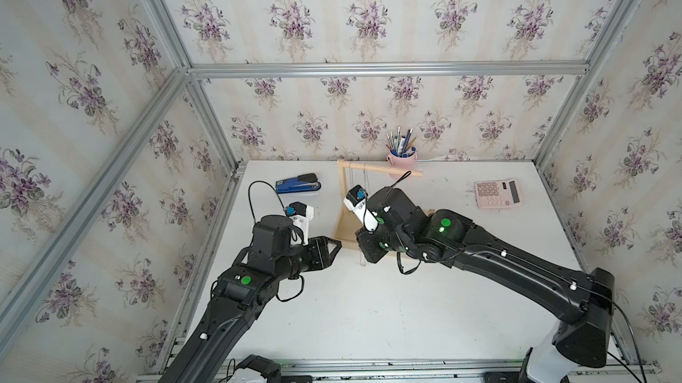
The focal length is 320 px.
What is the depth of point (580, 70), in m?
0.970
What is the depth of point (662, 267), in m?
0.761
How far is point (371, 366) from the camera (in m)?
0.809
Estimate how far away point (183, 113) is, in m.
0.974
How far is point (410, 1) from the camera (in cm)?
86.0
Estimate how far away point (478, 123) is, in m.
1.160
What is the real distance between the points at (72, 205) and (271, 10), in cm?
63.9
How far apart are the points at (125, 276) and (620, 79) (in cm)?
135.4
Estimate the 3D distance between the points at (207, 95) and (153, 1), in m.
0.285
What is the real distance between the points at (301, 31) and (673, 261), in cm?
109.7
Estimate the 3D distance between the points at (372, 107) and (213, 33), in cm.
50.5
